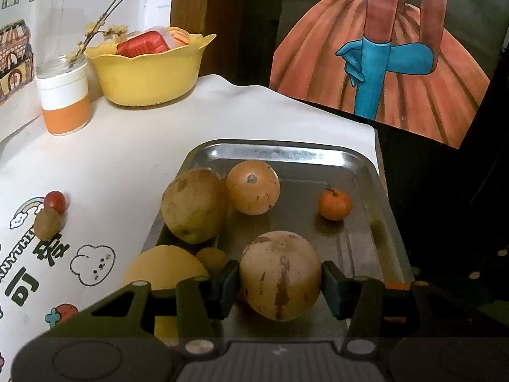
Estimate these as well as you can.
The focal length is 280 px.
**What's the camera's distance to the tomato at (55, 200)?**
Estimated at 19.0 cm.

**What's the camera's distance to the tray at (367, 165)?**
Estimated at 29.2 cm.

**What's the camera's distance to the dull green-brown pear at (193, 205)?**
Estimated at 18.4 cm.

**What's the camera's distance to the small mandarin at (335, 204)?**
Estimated at 23.2 cm.

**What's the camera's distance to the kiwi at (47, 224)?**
Estimated at 17.1 cm.

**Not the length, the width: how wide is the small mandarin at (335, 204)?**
Somewhere near 3.0 cm.

